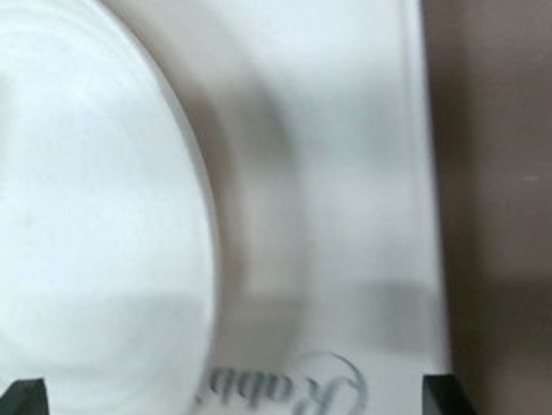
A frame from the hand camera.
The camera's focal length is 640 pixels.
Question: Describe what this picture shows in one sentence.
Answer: A blurry close-up shows a round white plate-like object on a white, straight-edged item with dark cursive lettering, beside a brown surface, with dark gripper tips at the bottom edge.

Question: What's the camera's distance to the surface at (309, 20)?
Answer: 7 in

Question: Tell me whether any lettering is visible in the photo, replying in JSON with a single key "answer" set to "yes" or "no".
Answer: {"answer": "yes"}

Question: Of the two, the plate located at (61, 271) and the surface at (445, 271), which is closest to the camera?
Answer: The surface at (445, 271)

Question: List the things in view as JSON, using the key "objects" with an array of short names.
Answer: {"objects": ["round white plate-like object", "white straight-edged item with dark cursive lettering", "brown surface", "dark gripper fingertips"]}

